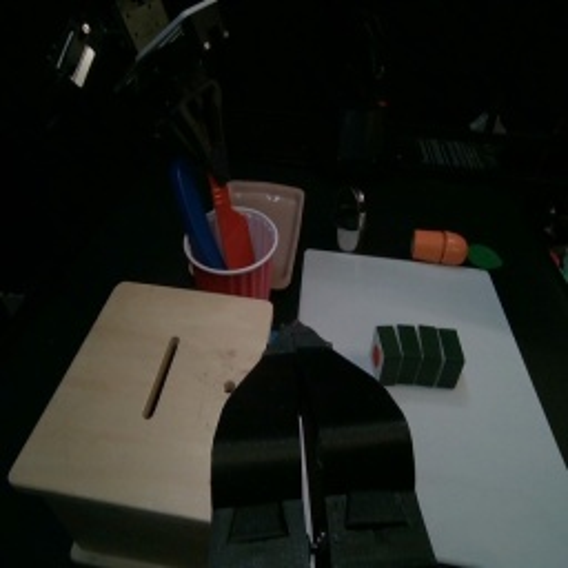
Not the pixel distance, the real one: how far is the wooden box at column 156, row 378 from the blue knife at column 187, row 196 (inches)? Around 6.3 inches.
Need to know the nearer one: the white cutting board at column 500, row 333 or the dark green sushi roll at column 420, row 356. The dark green sushi roll.
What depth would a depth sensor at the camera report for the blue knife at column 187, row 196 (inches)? Maybe 13.8 inches.
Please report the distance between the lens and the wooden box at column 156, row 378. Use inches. About 9.5 inches.
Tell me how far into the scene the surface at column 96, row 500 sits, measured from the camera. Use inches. The surface at column 96, row 500 sits about 7.6 inches away.
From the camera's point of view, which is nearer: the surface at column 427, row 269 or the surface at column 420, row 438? Going with the surface at column 420, row 438.
